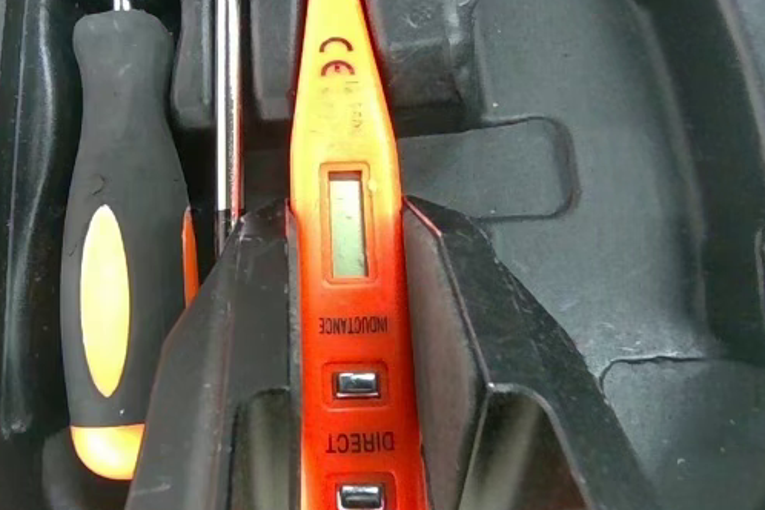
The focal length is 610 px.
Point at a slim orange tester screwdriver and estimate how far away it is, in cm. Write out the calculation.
Pixel: (346, 234)
Edge pixels: (298, 233), (402, 230)
Size in pixels = √((402 - 298)² + (233 - 230)²) = 104 px
Real size ≈ 1.6 cm
Distance from the camera = focal length × real size / size in pixels = 610 × 1.6 / 104 = 9.4 cm
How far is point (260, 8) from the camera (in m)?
0.115
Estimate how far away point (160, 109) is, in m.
0.115
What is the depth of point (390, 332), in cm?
8.6
